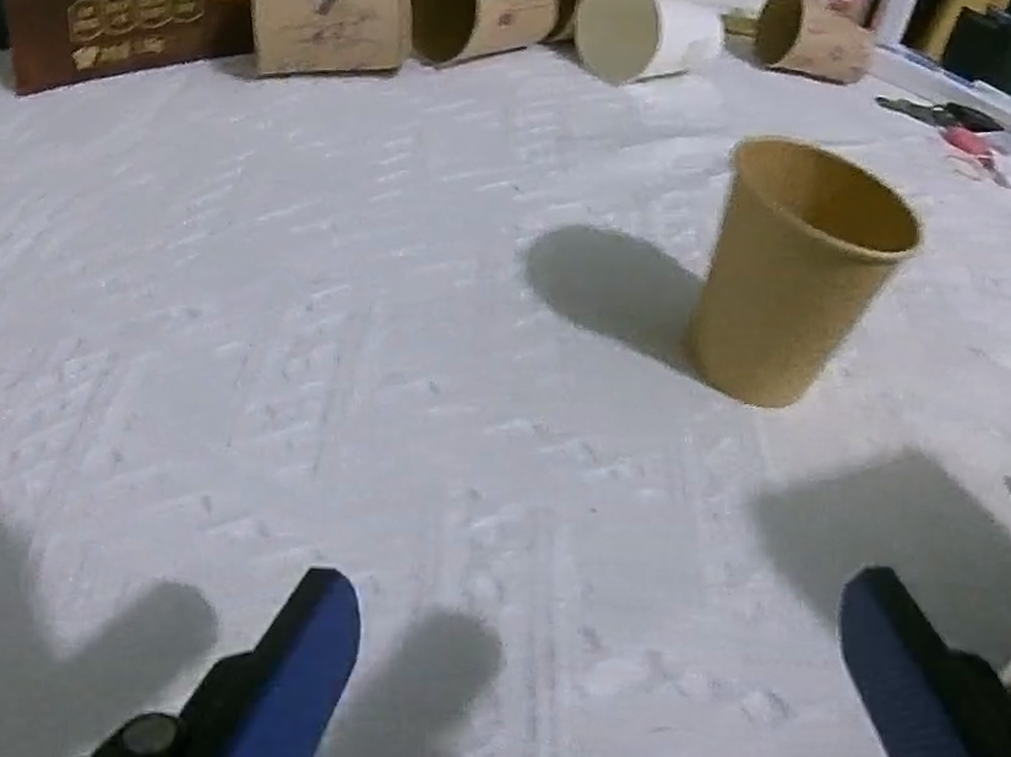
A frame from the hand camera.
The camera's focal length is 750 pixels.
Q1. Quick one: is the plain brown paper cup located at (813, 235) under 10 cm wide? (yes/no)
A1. yes

